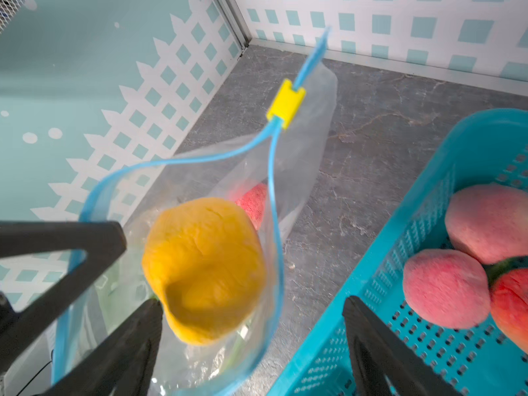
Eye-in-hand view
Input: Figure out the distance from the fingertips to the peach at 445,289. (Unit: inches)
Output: 7.9 inches
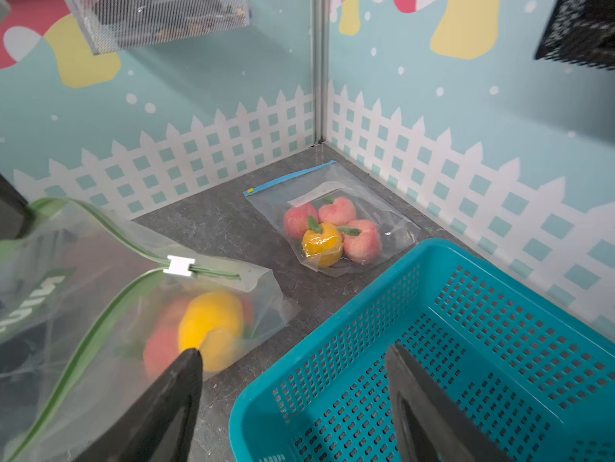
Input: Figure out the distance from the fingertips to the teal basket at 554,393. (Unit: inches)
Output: 16.0 inches
